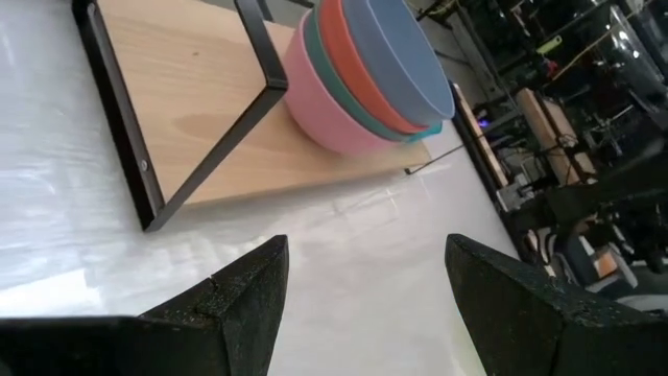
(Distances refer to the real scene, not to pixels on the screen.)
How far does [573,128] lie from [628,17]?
5.545 feet

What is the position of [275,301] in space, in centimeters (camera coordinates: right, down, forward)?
(-1.6, 2.9, 8.7)

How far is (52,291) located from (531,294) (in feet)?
0.812

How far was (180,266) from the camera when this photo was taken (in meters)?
0.251

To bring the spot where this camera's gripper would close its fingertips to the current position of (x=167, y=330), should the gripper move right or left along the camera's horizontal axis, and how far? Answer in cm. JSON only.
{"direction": "left", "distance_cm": 3.2}

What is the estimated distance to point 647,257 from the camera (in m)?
1.698

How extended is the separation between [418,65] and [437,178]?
309mm

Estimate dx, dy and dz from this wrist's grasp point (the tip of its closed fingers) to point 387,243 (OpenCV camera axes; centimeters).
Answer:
(5.4, 4.8, 32.2)

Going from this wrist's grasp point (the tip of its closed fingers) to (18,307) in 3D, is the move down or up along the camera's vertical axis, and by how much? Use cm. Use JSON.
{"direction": "down", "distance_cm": 4.6}

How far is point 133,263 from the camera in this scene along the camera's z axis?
0.757ft

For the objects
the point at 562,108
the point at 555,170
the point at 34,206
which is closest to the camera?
the point at 34,206

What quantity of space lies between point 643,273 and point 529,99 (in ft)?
3.692

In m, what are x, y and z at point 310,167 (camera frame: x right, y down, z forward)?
(-0.025, -0.022, 0.321)

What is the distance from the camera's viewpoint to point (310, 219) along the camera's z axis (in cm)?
35.7

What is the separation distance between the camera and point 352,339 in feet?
1.086

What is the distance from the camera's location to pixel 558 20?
9.926ft

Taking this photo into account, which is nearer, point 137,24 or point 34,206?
point 34,206

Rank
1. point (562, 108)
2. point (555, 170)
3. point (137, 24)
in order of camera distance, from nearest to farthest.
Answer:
point (137, 24)
point (555, 170)
point (562, 108)

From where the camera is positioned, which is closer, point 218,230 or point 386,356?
point 218,230

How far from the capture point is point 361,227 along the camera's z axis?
0.409 m

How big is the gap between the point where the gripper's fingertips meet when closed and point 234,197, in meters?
0.172

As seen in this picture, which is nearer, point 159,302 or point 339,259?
point 159,302

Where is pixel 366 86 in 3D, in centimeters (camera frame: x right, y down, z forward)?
(2.2, -7.7, 24.9)

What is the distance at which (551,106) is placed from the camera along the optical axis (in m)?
2.001

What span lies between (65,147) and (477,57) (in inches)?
157.39

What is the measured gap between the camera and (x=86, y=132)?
0.787 ft

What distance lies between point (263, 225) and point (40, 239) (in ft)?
0.521
